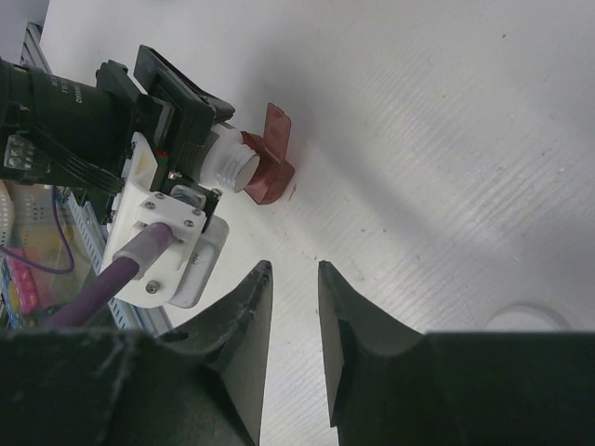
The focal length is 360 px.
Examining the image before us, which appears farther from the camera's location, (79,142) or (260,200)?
(260,200)

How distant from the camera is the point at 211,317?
8.8cm

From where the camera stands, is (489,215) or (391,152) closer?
(489,215)

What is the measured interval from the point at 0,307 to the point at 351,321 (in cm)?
101.1

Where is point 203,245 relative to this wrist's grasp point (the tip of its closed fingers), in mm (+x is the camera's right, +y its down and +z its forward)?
(-39, -9, 5)

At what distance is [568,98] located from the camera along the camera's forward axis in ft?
0.603

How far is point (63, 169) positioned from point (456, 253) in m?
0.223

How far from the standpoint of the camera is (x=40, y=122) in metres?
0.166

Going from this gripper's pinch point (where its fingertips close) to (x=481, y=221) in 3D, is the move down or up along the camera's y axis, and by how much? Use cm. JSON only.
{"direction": "up", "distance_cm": 2.0}

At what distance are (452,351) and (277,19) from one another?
0.327 meters

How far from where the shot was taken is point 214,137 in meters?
0.260

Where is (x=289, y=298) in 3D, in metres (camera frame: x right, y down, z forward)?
(-0.008, 0.062, 0.306)

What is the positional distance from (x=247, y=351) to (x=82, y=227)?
23.44 inches

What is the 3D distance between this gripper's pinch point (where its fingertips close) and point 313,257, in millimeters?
140

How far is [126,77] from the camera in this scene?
202 mm

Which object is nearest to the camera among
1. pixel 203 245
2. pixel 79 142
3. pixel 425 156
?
pixel 203 245

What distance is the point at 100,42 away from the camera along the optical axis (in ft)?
1.639

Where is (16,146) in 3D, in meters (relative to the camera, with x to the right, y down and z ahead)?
(-0.129, -0.036, 0.164)

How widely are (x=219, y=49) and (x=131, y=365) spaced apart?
1.206 ft

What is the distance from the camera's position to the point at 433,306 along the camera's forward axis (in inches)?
9.09

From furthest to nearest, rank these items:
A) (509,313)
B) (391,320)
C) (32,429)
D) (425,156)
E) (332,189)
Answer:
1. (332,189)
2. (425,156)
3. (509,313)
4. (391,320)
5. (32,429)

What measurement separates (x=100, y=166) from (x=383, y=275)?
0.612 ft

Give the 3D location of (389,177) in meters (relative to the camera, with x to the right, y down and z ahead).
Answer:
(0.061, -0.033, 0.246)

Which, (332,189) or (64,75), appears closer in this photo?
(332,189)

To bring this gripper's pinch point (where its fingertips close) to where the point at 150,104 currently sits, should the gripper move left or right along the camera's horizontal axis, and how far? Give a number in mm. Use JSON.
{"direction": "left", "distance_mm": 72}

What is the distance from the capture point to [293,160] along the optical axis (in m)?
0.297

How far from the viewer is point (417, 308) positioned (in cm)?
23.7
